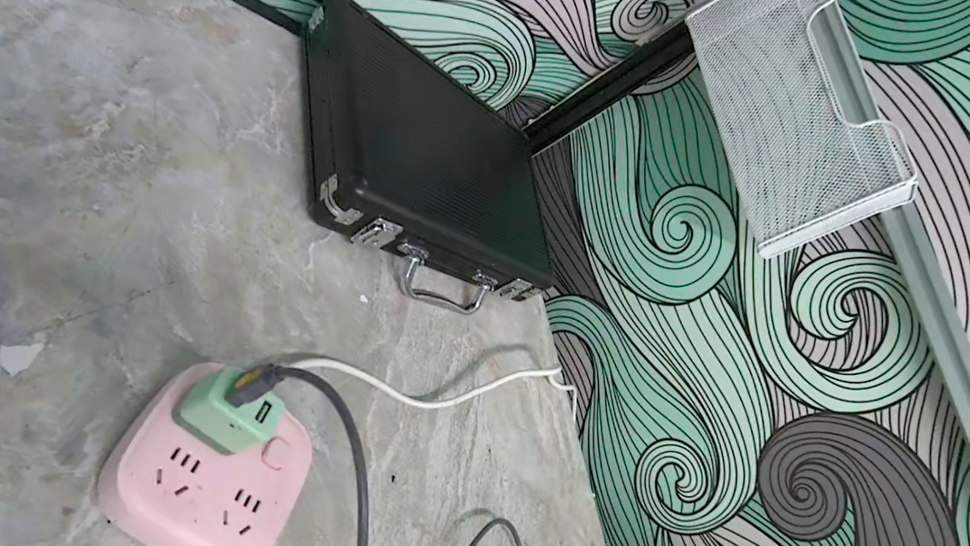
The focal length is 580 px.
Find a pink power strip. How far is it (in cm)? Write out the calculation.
Pixel: (205, 494)
Opposite edges: (134, 421), (283, 526)
Span in the image = √((283 − 134)² + (526 − 421)²) = 182 px
Physical span ≈ 10.0 cm
Distance from the camera = focal length × physical span / span in the image = 580 × 10.0 / 182 = 31.9 cm
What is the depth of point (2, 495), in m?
0.280
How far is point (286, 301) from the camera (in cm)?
44.6
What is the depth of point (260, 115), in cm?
48.6
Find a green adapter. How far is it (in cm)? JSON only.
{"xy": [227, 410], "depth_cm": 30.5}
